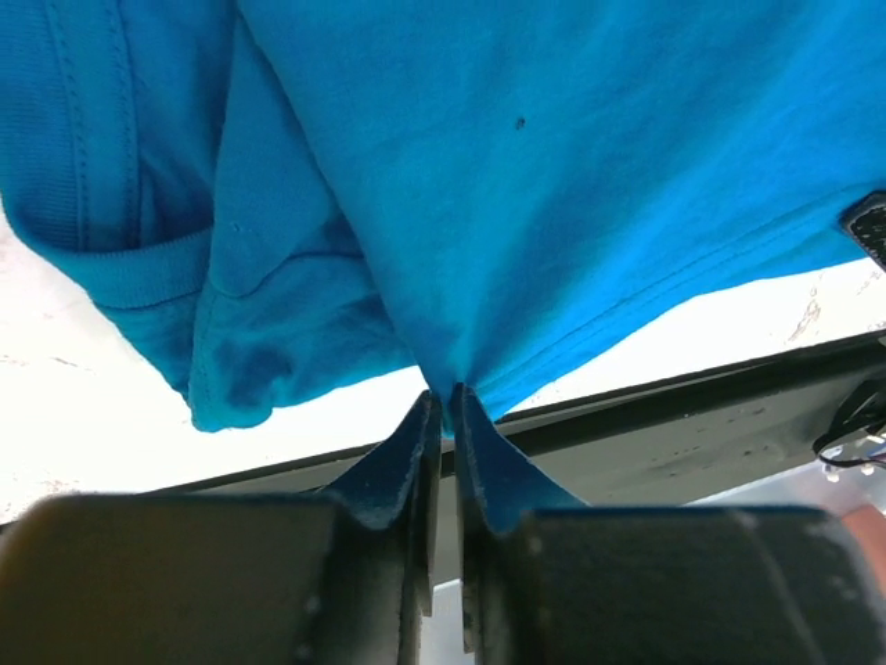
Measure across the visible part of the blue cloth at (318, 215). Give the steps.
Real span ≈ 21.0 cm
Opposite edges: (8, 215), (838, 215)
Span in the image = 838 − 8 = 830 px
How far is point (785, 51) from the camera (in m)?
0.122
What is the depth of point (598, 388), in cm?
23.3
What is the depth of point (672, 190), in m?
0.135
